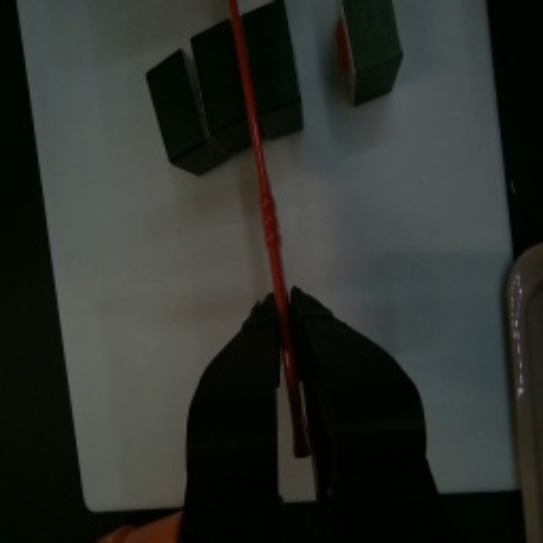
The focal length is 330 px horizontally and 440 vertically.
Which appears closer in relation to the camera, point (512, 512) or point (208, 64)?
point (208, 64)

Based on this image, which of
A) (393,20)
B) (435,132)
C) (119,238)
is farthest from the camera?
(119,238)

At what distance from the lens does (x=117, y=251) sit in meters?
0.190

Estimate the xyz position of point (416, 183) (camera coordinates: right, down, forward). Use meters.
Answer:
(0.068, -0.032, 0.157)

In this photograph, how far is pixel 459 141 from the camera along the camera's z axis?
0.153 m

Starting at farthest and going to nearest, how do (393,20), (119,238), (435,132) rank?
1. (119,238)
2. (435,132)
3. (393,20)

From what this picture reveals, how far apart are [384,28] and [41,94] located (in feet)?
0.632

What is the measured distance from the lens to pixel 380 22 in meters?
0.127

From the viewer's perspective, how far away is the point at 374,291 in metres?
0.164

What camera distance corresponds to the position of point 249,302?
0.578 ft

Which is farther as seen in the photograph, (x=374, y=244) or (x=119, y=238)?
(x=119, y=238)

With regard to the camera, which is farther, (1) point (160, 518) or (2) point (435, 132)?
(1) point (160, 518)

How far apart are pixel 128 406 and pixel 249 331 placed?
12.7cm

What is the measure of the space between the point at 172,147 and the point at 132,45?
0.245ft

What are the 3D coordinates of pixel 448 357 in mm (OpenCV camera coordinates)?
(84, 31, 159)

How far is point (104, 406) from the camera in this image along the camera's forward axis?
0.645 feet

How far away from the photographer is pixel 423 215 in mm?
158

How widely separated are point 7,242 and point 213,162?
5.64 inches

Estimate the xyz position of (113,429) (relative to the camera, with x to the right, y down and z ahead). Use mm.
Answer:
(-96, 70, 196)

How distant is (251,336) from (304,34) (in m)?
0.122

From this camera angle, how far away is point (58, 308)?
199 mm

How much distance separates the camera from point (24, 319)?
0.672 feet
